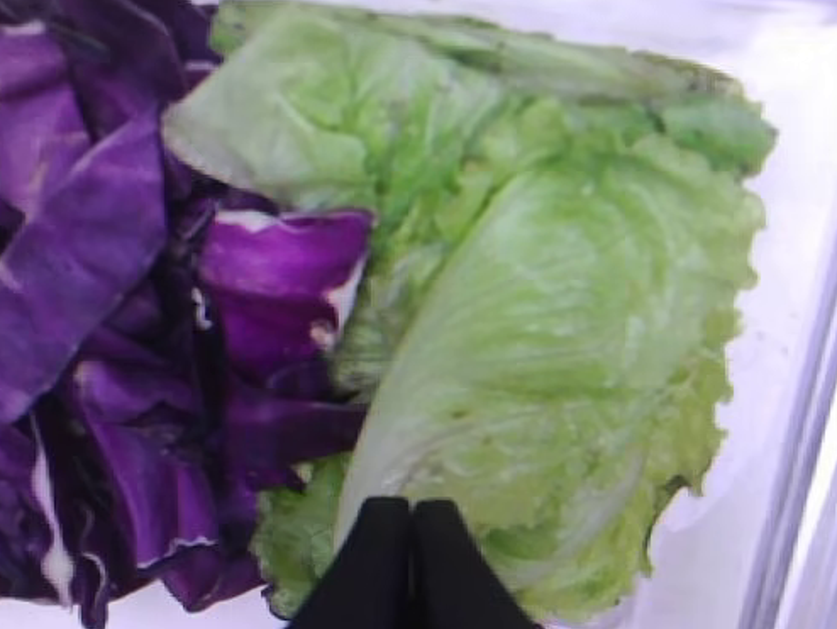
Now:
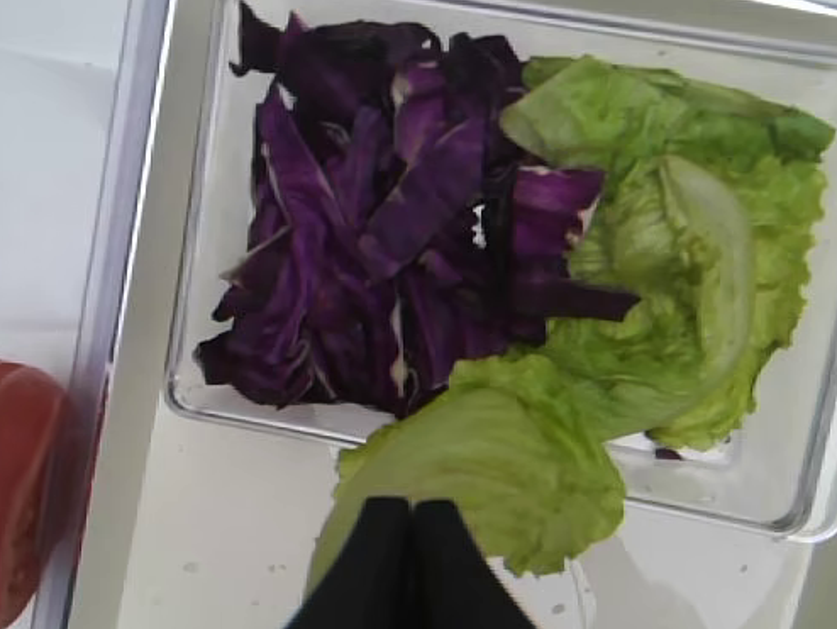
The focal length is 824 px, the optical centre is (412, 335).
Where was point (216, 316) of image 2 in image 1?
out of view
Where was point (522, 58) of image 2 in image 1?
[205, 2]
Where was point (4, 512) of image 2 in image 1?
out of view
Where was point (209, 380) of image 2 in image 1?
out of view
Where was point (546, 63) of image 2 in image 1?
[247, 13]
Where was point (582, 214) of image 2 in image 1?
[334, 295]
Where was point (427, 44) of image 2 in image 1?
out of view
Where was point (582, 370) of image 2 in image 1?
hidden
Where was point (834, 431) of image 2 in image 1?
[783, 575]
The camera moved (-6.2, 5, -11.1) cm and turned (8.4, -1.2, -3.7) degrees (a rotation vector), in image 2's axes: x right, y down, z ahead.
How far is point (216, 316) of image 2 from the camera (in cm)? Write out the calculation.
Match in image 1: out of view, so can't triangulate
Depth: about 26.4 cm
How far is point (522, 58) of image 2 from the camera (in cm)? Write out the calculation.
Match in image 1: (205, 2)
Lens distortion: small
Corrected for the turn = (205, 2) rotated by (-8.4, 1.2, 3.7) degrees = (249, 125)
Disparity in x = 249 - 522 = -273 px
Pixels from centre = 249 - 412 = -163 px
Depth = (focal length * move right - pixels from centre * move ahead) / disparity = (824 * (-6.2) - (-163) * (-11.1)) / (-273) = (-5108.8 - 1809.3) / (-273) = -6918.1 / (-273) = 25.3 cm
